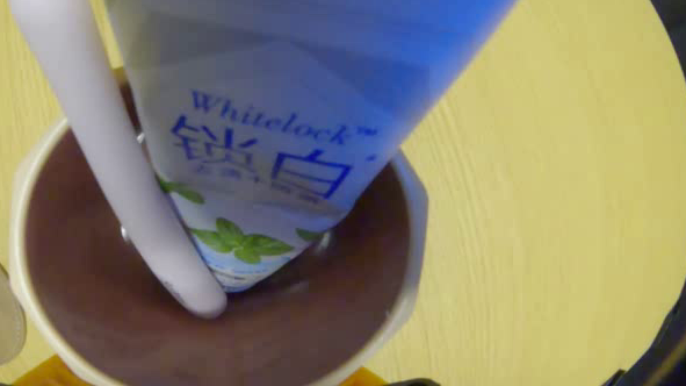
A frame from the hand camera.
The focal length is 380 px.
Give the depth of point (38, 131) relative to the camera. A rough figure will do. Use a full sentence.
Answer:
The camera is separated from point (38, 131) by 12 centimeters.
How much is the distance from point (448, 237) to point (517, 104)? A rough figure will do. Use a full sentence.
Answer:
Measured in 3D, the distance from point (448, 237) to point (517, 104) is 9 centimeters.
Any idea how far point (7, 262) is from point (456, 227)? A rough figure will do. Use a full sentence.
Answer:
In the real scene, point (7, 262) and point (456, 227) are separated by 22 centimeters, point to point.
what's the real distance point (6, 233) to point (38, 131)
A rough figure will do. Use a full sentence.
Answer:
The Euclidean distance from point (6, 233) to point (38, 131) measures 6 centimeters.
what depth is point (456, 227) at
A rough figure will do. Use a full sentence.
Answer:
Point (456, 227) lies at roughly 18 centimeters from the camera.
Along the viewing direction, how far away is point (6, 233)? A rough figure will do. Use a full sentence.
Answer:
Point (6, 233) sits 12 centimeters from the camera.
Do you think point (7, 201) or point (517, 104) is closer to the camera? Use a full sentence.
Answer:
Comparing how far point (7, 201) and point (517, 104) are from the camera, the nearer is point (7, 201).
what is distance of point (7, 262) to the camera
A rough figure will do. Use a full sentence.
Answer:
From the lens, point (7, 262) is about 12 centimeters away.
